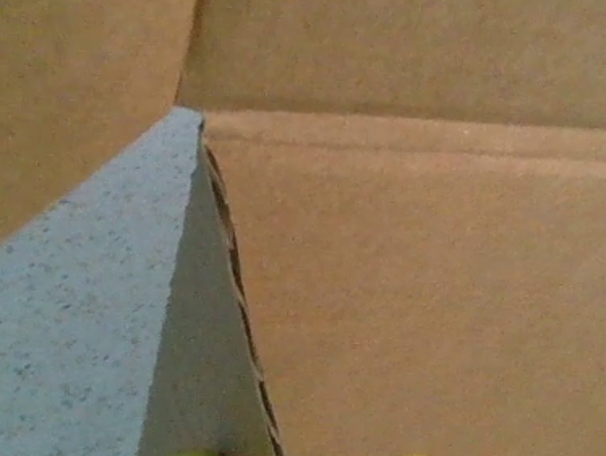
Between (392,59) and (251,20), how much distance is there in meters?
0.02

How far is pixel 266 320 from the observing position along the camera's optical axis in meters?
0.11

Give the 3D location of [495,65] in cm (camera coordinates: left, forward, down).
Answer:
(-2.6, 8.5, -2.1)

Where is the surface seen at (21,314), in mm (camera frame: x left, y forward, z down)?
(124, 274, 38)

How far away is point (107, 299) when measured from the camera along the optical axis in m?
0.29

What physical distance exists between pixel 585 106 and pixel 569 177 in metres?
0.01

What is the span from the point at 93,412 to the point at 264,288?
0.618ft

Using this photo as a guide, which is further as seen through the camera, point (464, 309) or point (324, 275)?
point (464, 309)

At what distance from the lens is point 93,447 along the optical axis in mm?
249

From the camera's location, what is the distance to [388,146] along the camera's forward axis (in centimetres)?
8.9

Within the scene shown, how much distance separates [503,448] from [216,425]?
0.463ft

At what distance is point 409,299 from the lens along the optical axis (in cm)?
11.7

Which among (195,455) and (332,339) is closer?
(195,455)

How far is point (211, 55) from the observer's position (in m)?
0.07

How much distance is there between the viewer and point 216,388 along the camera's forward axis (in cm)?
8.6

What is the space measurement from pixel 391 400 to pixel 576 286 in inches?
1.90

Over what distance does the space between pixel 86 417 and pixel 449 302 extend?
0.19 m

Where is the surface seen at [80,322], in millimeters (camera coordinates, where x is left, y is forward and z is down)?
(100, 281, 42)

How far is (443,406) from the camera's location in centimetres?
15.8

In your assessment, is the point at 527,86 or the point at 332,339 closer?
the point at 527,86

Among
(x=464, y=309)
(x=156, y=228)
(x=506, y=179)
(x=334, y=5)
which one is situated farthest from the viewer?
(x=156, y=228)

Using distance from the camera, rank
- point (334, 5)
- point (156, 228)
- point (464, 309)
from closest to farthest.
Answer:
point (334, 5) → point (464, 309) → point (156, 228)

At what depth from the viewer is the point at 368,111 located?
0.08 meters
